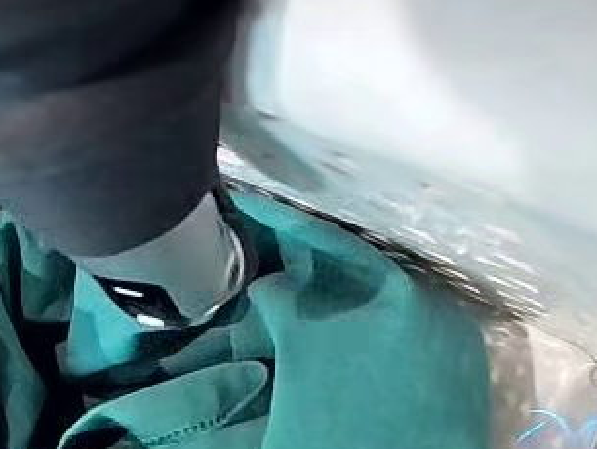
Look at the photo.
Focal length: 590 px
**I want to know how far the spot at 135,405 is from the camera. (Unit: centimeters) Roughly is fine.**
12 cm.

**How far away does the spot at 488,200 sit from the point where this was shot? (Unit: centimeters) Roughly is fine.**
9 cm.

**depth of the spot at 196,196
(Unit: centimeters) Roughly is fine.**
8 cm.

